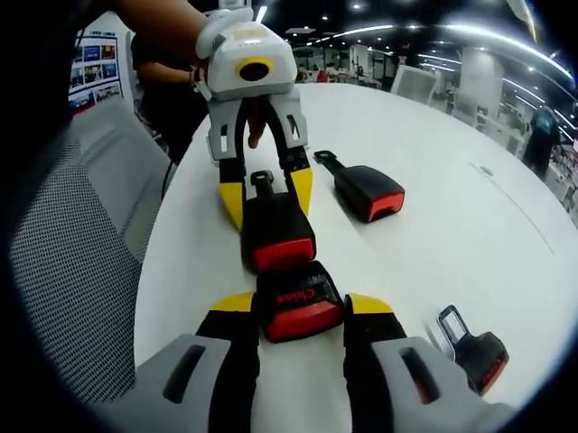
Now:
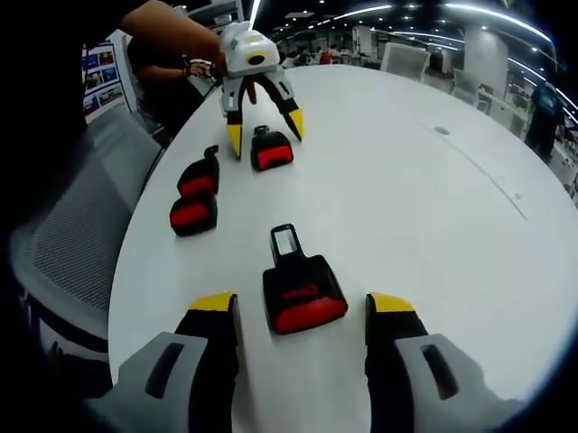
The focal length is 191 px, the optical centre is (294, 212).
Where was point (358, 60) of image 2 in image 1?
[355, 80]
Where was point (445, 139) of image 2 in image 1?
[491, 178]
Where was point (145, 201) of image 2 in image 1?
[156, 245]
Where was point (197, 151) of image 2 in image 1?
hidden
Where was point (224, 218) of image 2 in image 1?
hidden
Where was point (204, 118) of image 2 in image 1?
hidden
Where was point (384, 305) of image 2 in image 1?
on the gripper
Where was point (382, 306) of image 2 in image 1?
on the gripper
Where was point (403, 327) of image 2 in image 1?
on the gripper
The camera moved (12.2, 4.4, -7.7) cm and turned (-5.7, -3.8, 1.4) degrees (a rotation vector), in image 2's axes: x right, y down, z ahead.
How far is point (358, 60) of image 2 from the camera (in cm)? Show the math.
Same point in image 1: (355, 80)
Lens distortion: too large to triangulate
Estimated depth ≈ 356.0 cm
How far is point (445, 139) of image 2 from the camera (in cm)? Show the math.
Same point in image 1: (491, 178)
Lens distortion: too large to triangulate
Estimated depth ≈ 26.5 cm
